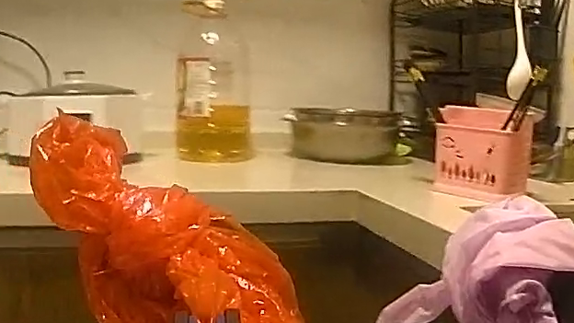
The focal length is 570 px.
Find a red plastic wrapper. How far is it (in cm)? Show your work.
Location: (156, 252)
Edge pixels: (98, 318), (231, 219)
Size in pixels = sqrt((231 - 98)^2 + (318 - 219)^2) = 166 px
Real size: about 5.1 cm
Depth = focal length * real size / size in pixels = 570 * 5.1 / 166 = 17.5 cm
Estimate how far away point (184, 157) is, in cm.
117.0
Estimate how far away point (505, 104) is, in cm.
102.0
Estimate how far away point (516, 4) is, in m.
0.955
